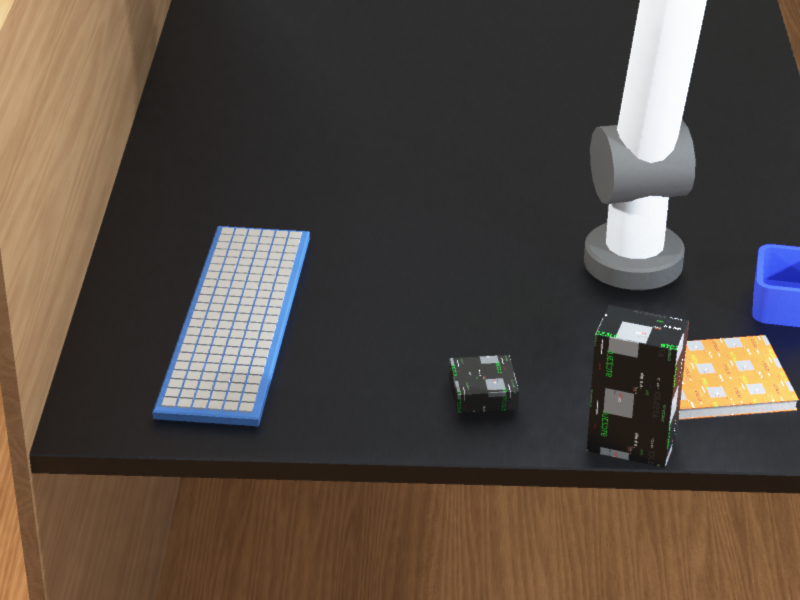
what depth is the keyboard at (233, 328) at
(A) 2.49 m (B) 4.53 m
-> A
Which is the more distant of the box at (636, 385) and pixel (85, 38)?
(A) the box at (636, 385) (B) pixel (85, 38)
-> B
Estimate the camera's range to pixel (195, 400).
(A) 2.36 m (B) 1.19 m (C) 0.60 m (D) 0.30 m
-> A
